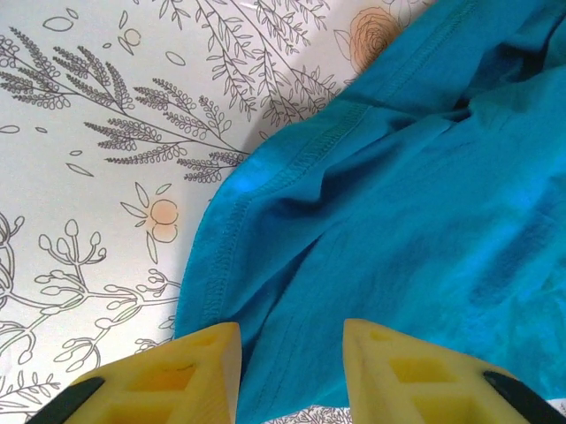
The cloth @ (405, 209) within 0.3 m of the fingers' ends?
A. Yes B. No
A.
